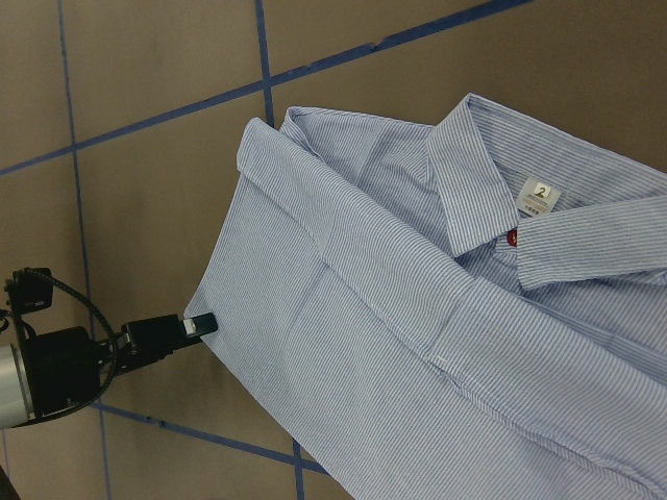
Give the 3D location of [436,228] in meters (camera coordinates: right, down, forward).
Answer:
(0.081, -0.016, 0.385)

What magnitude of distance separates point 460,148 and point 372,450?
0.27 m

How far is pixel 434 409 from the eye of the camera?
397mm

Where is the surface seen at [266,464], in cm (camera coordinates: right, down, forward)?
(-7.5, 23.7, 52.9)

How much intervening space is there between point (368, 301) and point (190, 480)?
14.84 inches

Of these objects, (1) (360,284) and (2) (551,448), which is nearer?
(2) (551,448)

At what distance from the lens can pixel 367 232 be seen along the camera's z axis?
41.3cm

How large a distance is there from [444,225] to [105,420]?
611 mm

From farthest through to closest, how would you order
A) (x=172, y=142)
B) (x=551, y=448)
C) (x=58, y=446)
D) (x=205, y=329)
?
1. (x=58, y=446)
2. (x=172, y=142)
3. (x=205, y=329)
4. (x=551, y=448)

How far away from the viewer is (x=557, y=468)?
0.35m

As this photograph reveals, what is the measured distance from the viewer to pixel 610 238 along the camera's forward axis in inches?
12.31

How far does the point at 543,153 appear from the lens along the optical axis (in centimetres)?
33.8

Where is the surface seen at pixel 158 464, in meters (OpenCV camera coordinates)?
(-0.236, 0.290, 0.647)

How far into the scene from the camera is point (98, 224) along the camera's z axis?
68.7cm

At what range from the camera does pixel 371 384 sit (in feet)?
1.41

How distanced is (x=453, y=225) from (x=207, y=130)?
0.31 metres

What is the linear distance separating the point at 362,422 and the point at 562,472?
166 mm

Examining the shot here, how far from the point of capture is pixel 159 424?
63.8 cm

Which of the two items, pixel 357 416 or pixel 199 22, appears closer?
pixel 357 416

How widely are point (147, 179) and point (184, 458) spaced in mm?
359

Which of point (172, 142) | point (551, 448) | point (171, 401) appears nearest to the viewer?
point (551, 448)

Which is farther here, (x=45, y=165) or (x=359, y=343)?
(x=45, y=165)

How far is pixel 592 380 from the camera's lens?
30.9cm
